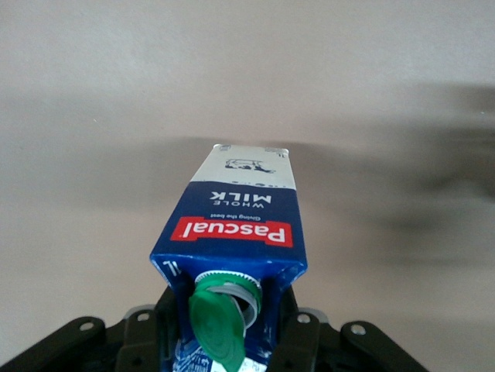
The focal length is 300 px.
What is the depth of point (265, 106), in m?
0.398
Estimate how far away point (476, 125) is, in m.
0.391
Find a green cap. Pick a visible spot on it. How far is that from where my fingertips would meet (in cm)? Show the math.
Where the fingertips would meet: at (231, 302), depth ≈ 16.4 cm
Green cap: at (215, 314), depth ≈ 11.9 cm
Ahead = object depth - fingertip depth = 11.9 - 16.4 = -4.5 cm
Right of the fingertips ≈ -0.3 cm
Down from the fingertips ≈ -1.2 cm
Straight-line distance = √(ahead² + right² + down²) = √((-4.5)² + (-0.3)² + (-1.2)²) = 4.7 cm
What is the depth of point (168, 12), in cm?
36.6
